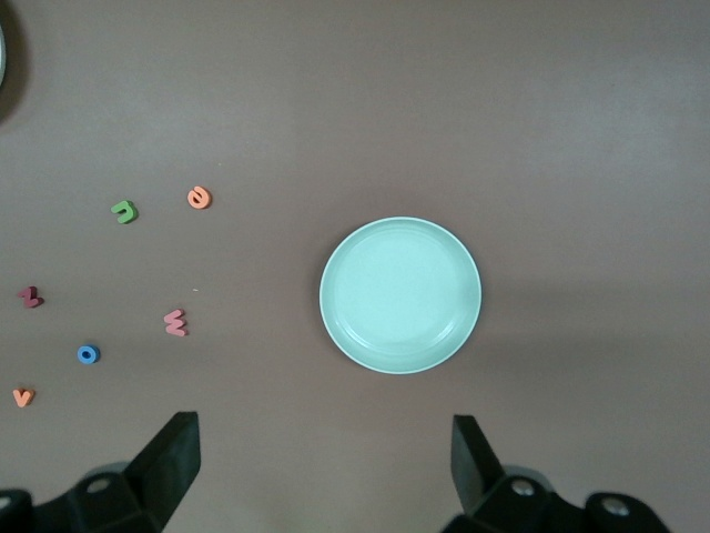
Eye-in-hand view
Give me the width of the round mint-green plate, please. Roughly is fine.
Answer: 0.20 meters
